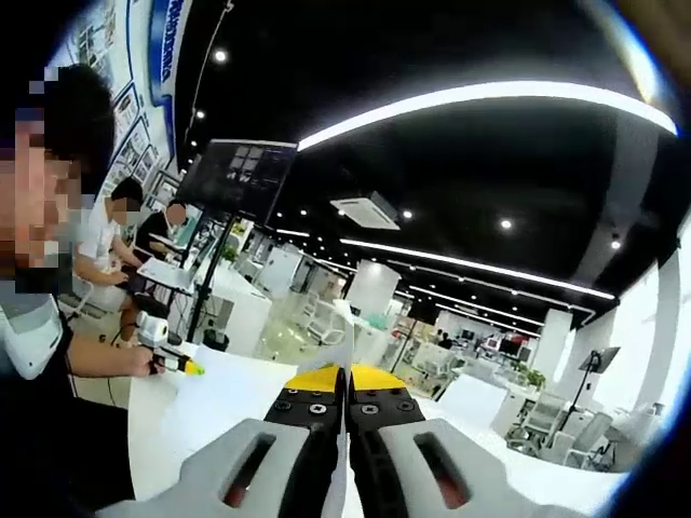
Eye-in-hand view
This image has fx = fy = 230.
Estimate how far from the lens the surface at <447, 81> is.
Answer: about 130.6cm
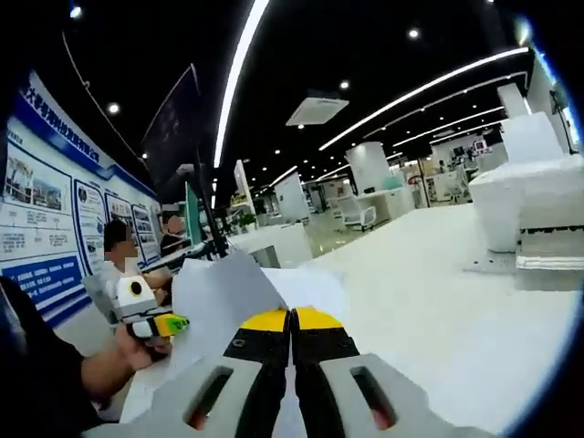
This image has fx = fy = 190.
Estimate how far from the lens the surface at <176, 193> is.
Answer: about 134.3cm
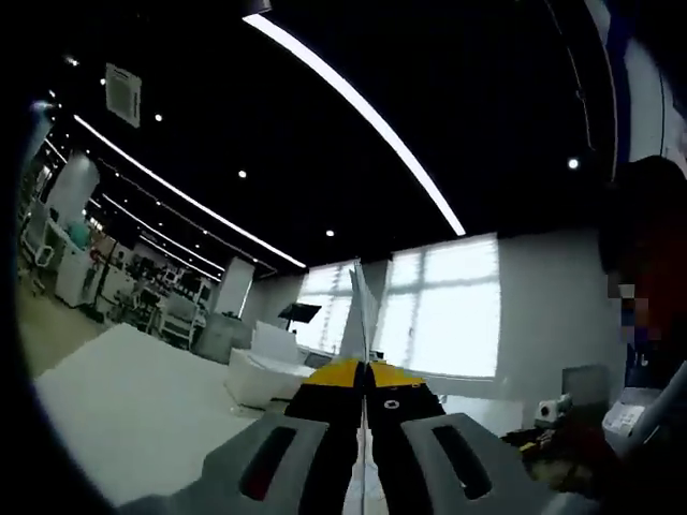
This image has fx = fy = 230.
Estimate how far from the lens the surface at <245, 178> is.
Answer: about 302.5cm
